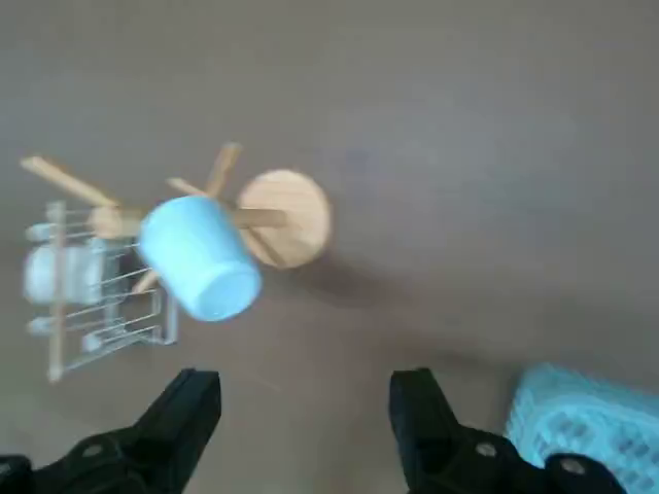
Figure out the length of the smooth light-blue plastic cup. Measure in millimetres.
Approx. 105 millimetres
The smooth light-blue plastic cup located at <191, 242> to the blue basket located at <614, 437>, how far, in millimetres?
Approx. 585 millimetres
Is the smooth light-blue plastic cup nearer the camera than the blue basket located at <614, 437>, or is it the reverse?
The smooth light-blue plastic cup
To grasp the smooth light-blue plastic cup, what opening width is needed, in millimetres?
Approx. 69 millimetres
